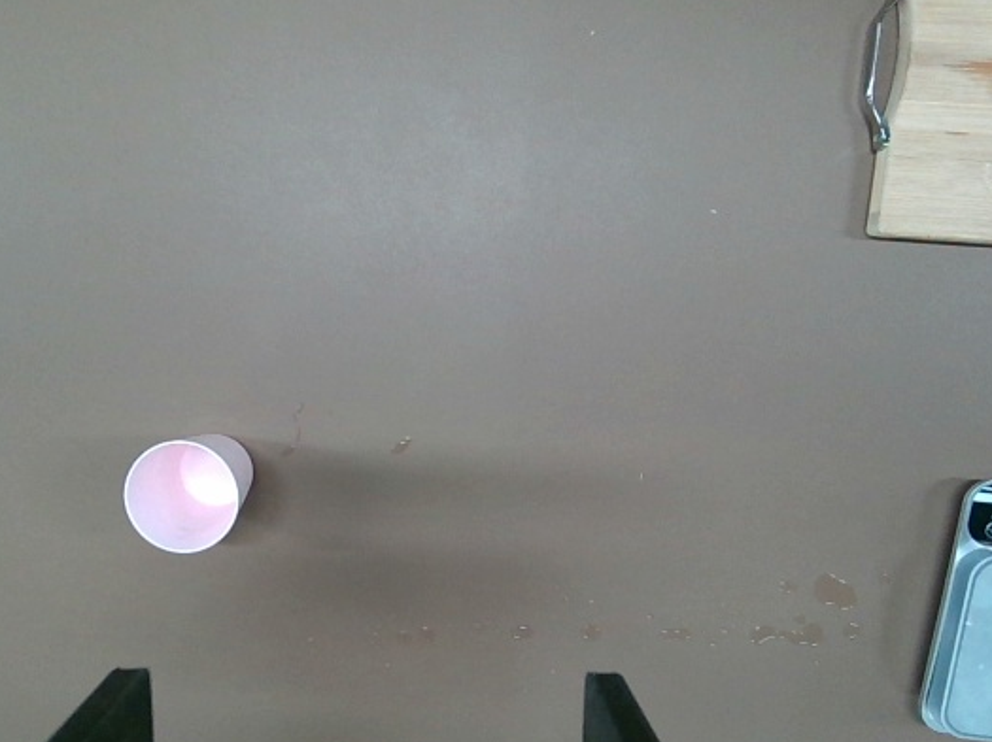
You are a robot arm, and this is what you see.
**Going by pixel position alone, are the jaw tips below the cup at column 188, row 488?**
yes

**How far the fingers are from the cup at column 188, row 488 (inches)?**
16.8

